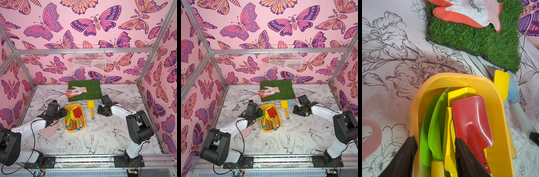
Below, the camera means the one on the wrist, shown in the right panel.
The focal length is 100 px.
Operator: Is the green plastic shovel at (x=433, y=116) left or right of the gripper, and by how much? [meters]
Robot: 0.004 m to the left.
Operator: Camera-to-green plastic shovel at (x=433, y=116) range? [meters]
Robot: About 0.120 m.
